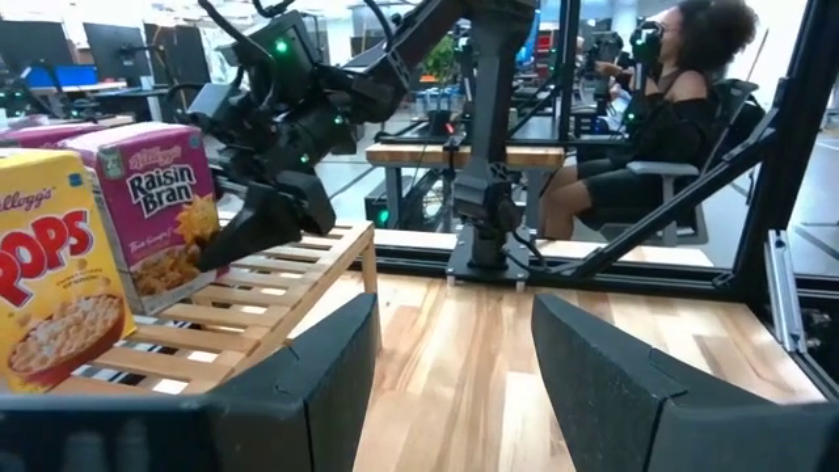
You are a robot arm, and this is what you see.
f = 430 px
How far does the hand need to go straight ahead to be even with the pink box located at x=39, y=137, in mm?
199 mm along the approach axis.
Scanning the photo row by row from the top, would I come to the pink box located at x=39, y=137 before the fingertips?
Yes.
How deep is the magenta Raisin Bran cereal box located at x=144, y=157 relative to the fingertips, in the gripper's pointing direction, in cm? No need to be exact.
Approx. 18 cm.
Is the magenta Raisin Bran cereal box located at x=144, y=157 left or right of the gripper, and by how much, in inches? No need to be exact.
About 7 in to the left, I think.
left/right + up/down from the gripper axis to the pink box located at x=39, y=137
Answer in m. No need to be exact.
To line the gripper up with the pink box located at x=39, y=137 in its own frame, it should move 0.27 m to the left and 0.02 m up.
